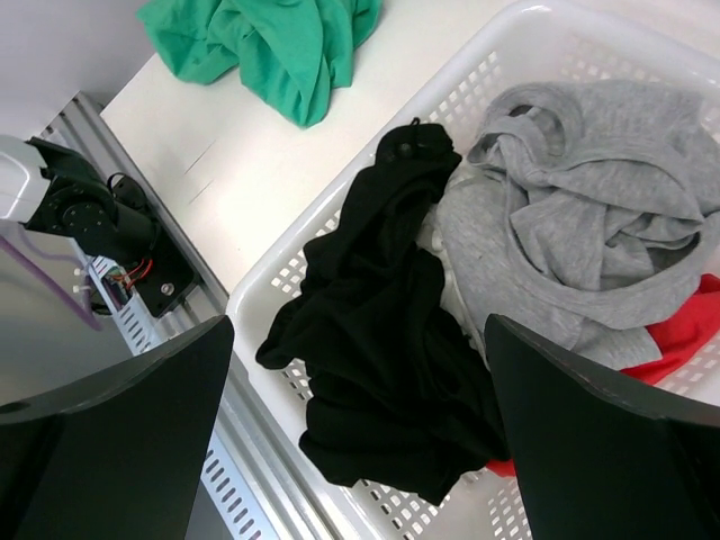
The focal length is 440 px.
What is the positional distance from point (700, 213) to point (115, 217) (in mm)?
472

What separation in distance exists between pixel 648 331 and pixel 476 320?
3.99 inches

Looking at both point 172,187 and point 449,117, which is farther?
point 172,187

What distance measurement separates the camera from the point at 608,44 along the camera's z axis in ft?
0.939

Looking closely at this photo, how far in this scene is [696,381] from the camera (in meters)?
0.234

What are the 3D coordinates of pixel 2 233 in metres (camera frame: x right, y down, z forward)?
(-0.516, -0.061, 0.626)

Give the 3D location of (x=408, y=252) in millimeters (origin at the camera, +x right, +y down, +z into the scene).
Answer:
(33, -16, 302)

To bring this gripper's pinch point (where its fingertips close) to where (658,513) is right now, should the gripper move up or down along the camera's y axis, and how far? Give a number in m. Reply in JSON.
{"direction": "down", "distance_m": 0.019}

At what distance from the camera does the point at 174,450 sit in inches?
4.15

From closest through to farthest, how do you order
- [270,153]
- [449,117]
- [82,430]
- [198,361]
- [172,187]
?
[82,430]
[198,361]
[449,117]
[270,153]
[172,187]

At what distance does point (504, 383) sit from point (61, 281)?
0.606 meters

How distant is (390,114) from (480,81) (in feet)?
0.443

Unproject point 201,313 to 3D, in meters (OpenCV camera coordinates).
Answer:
(-0.171, 0.040, 0.470)

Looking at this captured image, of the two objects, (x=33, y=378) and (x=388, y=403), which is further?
(x=33, y=378)

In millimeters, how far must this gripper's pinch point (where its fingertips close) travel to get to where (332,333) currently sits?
128

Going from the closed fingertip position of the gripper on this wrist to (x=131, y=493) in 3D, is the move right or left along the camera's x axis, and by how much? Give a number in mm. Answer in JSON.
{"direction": "left", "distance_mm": 44}

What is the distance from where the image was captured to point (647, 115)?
239 mm

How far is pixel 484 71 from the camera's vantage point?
334 mm

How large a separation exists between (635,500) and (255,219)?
45.0 cm

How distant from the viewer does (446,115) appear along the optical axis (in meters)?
0.343

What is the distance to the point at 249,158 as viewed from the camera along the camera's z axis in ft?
1.660

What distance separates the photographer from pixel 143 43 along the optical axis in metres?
0.660

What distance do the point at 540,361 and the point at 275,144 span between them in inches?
17.75

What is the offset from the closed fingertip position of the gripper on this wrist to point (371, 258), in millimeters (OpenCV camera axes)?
(8, -29, 146)

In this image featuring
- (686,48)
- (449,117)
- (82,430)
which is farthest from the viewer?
(449,117)

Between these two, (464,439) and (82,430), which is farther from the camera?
(464,439)

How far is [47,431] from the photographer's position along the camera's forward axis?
6.4 centimetres
